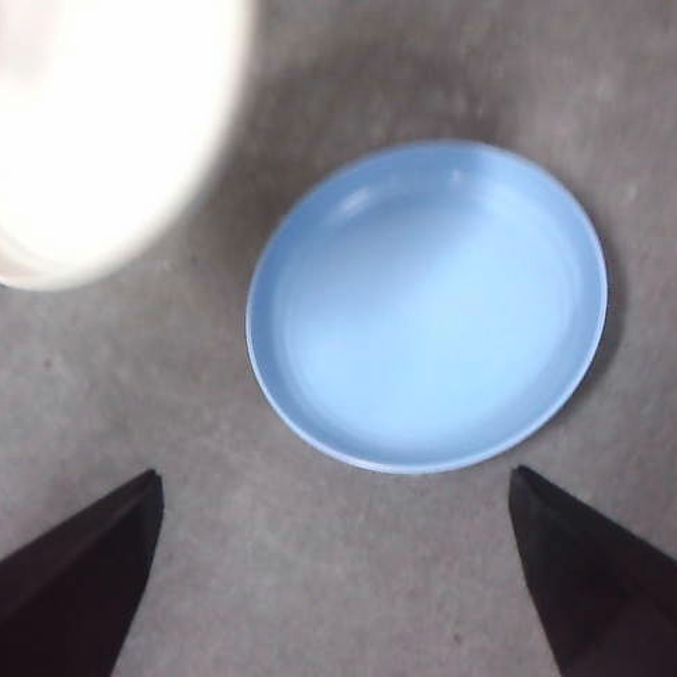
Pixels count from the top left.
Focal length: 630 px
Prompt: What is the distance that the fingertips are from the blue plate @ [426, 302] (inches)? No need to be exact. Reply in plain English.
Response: Straight-line range from the fingertips to the blue plate @ [426, 302]: 10 inches.

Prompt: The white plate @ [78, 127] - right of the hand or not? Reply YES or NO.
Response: NO

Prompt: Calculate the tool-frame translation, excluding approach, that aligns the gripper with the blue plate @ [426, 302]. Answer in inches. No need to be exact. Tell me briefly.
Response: Move the gripper 2 inches right and 2 inches down.

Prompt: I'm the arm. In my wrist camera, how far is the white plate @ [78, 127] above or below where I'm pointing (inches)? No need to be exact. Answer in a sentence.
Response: In the wrist camera image, the vertical offset of the white plate @ [78, 127] from the gripper's pointing line is 2 inches up.

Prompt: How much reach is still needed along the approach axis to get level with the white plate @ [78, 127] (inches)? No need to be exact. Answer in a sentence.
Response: The forward offset of the white plate @ [78, 127] from the gripper's fingertips along the tool axis is 8 inches.

